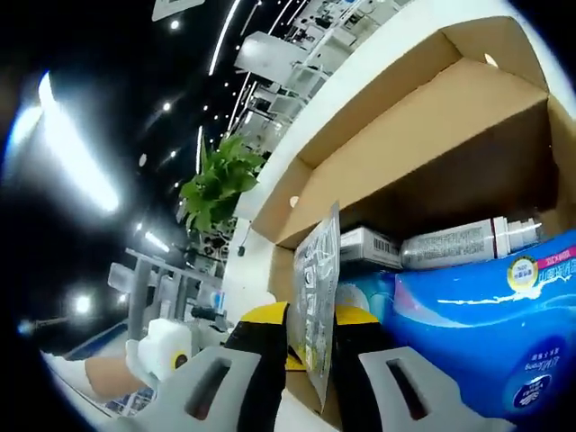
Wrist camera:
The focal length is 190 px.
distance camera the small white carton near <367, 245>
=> about 0.142m
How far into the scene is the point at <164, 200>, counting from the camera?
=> about 3.282m
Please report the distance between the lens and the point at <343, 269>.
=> about 0.164m
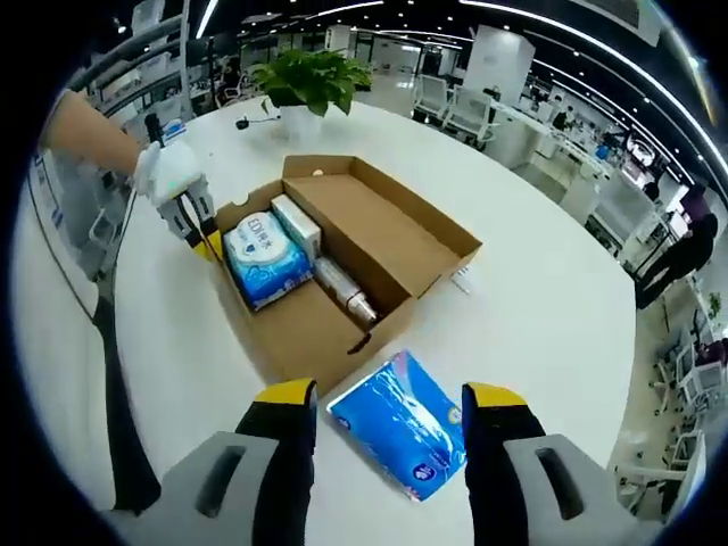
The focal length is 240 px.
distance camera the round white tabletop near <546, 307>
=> about 0.374m
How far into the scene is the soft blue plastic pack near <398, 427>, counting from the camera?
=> about 0.185m
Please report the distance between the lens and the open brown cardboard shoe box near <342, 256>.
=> about 0.310m
